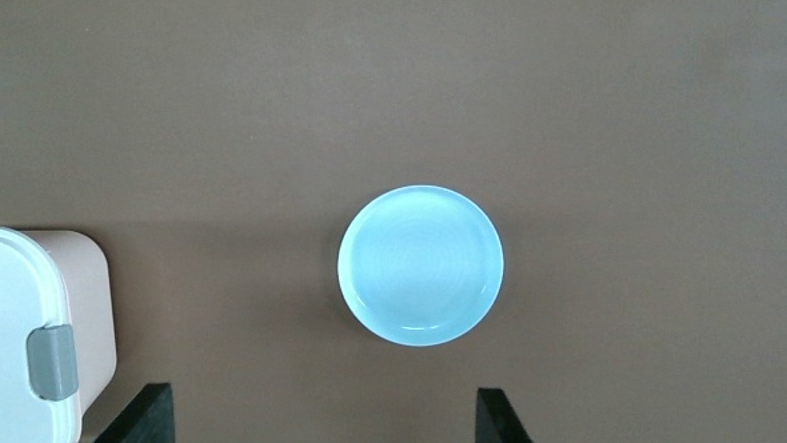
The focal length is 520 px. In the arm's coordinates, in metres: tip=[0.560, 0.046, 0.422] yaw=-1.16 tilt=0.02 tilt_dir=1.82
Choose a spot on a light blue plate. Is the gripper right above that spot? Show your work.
Light blue plate: pixel (420, 263)
Spot straight below the gripper: (355, 224)
Error right in the image ~ 0.072 m
Error up in the image ~ -0.048 m
Image right, in the arm's axes = (cos(yaw), sin(yaw)) = (cos(-1.16), sin(-1.16)) = (0.399, -0.917)
Image up, in the arm's axes = (-sin(yaw), cos(yaw)) = (0.917, 0.399)
Move = error right * image right + error up * image up = 0.072 * (0.399, -0.917) + (-0.048) * (0.917, 0.399) = (-0.015, -0.085) m
New position = tip + move = (0.560, 0.046) + (-0.015, -0.085) = (0.545, -0.039) m
Distance to move = sqrt((-0.015)**2 + (-0.085)**2) = 0.086 m
Lined up (within 0.02 m)? 0.086 >= 0.02, so no
